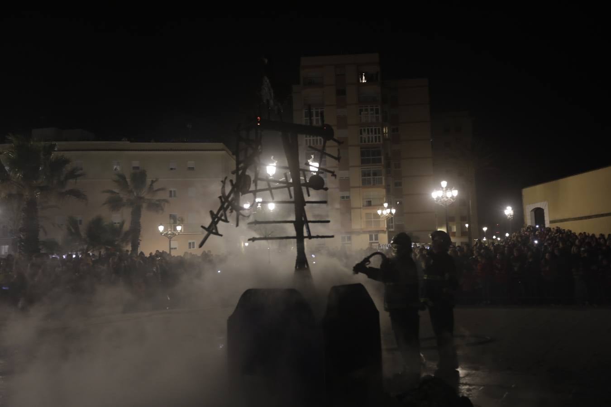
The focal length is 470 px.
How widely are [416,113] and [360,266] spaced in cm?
4876

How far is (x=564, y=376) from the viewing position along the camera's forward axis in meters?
5.71

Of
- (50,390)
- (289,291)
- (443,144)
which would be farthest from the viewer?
(443,144)

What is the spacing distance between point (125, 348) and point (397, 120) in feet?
155

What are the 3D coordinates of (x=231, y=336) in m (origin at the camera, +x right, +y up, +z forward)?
(-0.69, -1.24, 4.41)

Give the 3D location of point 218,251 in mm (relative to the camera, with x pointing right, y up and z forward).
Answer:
(-7553, -4179, 40969)

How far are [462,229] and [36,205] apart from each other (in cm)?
5359

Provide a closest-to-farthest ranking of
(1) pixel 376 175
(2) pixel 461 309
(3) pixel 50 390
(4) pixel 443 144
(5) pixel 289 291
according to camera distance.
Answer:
(5) pixel 289 291 < (3) pixel 50 390 < (2) pixel 461 309 < (1) pixel 376 175 < (4) pixel 443 144

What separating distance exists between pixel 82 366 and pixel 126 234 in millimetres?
33256

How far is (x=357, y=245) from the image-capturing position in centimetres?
4419

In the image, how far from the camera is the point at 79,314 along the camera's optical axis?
12602 millimetres

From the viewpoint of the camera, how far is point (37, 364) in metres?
7.39

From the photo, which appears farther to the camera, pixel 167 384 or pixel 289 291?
pixel 167 384

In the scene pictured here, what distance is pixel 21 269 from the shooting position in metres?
13.7

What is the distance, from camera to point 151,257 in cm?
1819

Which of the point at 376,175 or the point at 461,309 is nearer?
the point at 461,309

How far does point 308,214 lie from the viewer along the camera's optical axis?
22.6 m

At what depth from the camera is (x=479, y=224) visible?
78.0m

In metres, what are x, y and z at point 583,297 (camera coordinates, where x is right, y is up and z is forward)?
(6.93, -2.34, 11.77)

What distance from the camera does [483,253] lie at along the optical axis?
1437cm

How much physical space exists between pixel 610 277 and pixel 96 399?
1194 cm

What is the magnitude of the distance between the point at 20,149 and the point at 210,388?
24.2 meters
